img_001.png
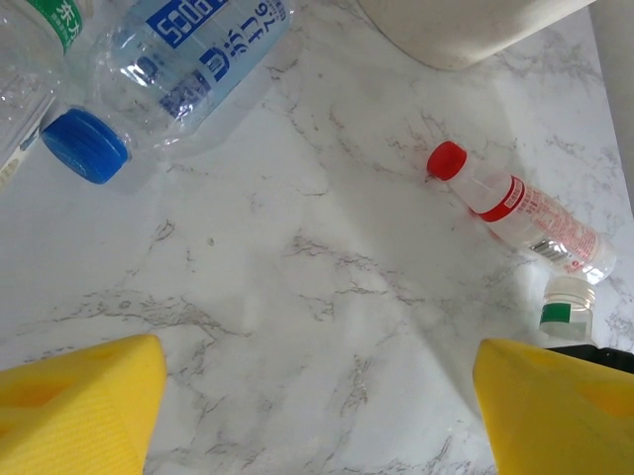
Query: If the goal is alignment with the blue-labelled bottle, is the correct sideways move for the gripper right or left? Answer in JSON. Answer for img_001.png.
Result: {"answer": "left"}
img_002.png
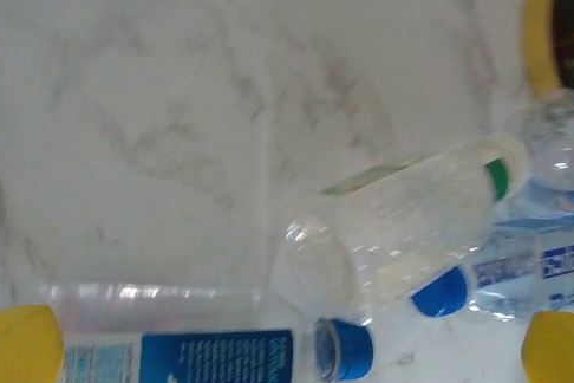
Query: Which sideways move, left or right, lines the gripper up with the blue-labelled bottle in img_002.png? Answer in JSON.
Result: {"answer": "right"}
